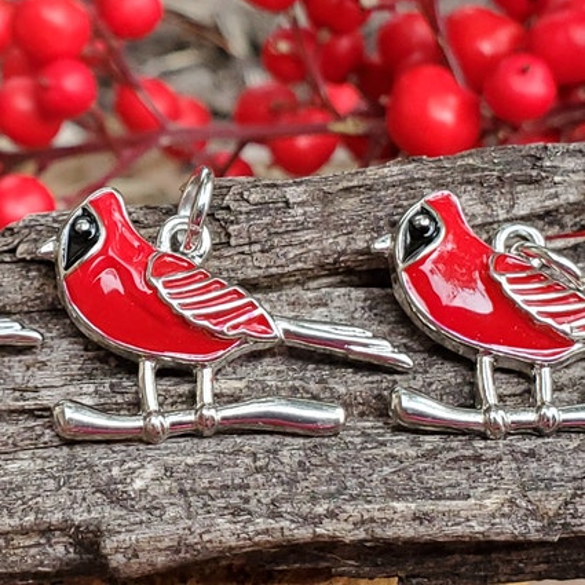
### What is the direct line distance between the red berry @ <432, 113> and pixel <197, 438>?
1.2 in.

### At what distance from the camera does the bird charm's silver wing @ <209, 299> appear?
4.2 in.

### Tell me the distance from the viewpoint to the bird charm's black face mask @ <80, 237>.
4.3 in.

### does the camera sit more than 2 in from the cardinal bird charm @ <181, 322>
Yes.

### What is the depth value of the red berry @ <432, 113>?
4.5 in.

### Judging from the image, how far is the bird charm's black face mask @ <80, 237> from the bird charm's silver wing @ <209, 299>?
0.4 in.

